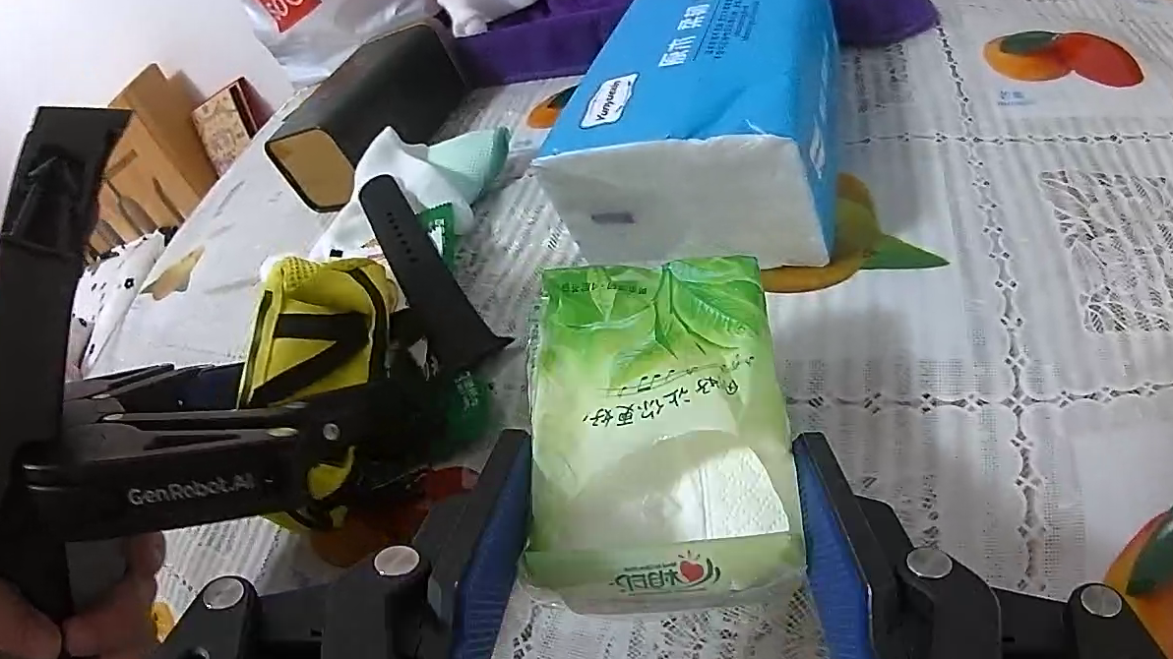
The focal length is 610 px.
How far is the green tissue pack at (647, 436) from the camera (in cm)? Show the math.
True size ~ 4.8 cm
Endpoints: (532, 444), (789, 427)
Size in pixels = sqrt((789 - 532)**2 + (444 - 427)**2) = 258 px
Depth = focal length * true size / size in pixels = 610 * 4.8 / 258 = 11.3 cm
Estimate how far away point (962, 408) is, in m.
0.15
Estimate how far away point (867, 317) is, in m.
0.18
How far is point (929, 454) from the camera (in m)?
0.14
